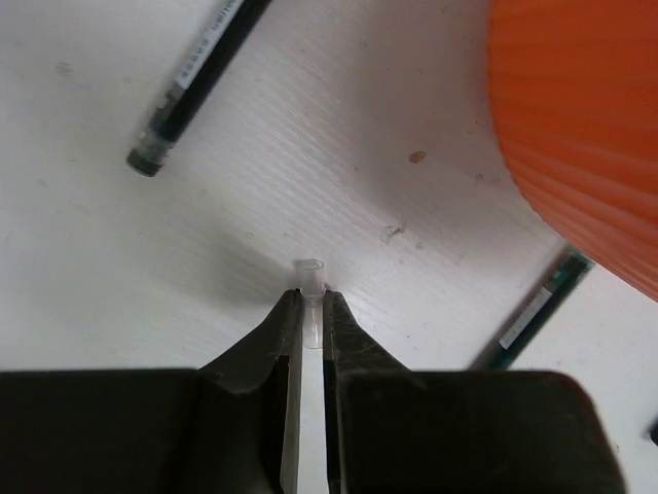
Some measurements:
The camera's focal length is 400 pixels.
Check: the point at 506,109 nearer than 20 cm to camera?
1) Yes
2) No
1
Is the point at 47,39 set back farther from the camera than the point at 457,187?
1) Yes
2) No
2
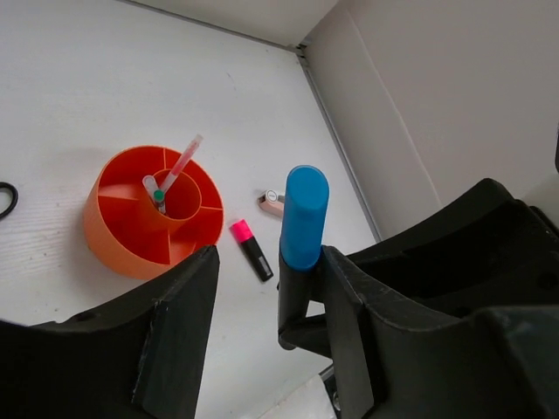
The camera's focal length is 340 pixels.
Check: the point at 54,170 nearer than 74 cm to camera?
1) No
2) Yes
2
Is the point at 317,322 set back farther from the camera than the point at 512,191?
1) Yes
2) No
2
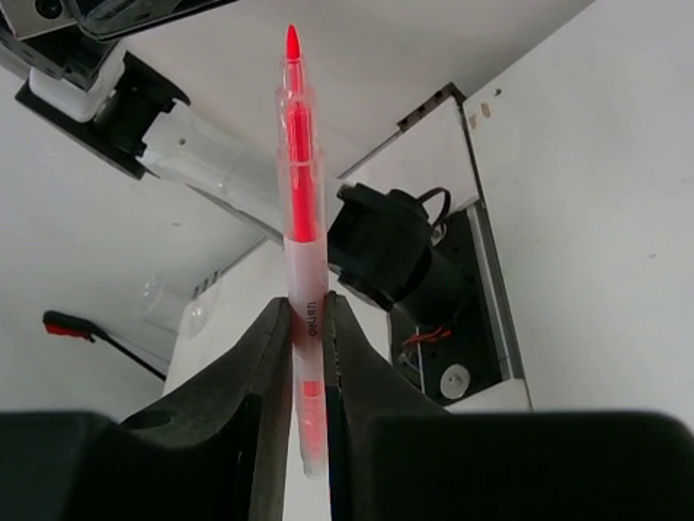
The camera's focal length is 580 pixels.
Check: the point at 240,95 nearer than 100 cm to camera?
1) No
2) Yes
2
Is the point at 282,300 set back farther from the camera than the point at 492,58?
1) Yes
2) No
2
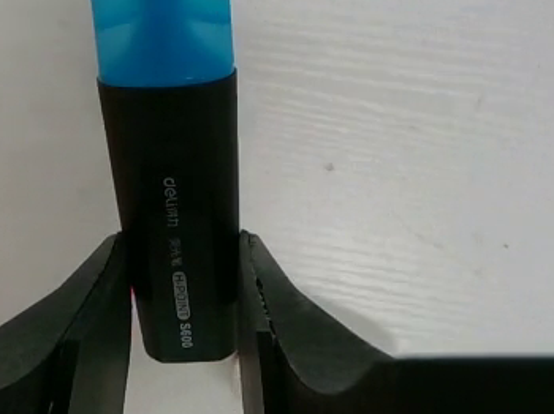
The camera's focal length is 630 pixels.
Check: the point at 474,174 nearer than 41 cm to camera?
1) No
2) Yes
2
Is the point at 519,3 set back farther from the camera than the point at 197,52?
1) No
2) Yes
2
